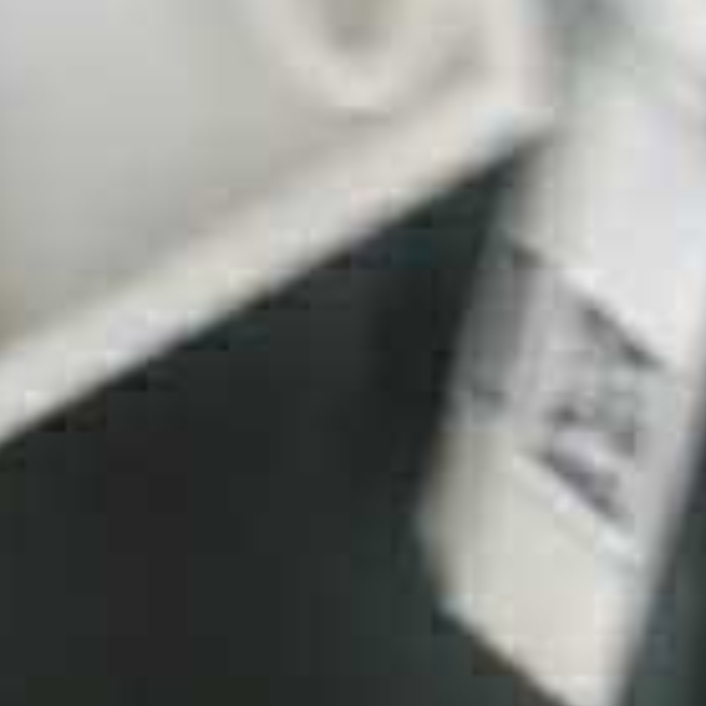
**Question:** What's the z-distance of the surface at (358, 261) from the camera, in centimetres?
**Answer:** In camera coordinates, the surface at (358, 261) has a depth of 17.0 centimetres.

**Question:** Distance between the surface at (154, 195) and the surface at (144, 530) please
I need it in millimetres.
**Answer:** The vector from the surface at (154, 195) to the surface at (144, 530) has a length of 40 millimetres.

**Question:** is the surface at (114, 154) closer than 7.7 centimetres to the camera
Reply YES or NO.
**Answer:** NO

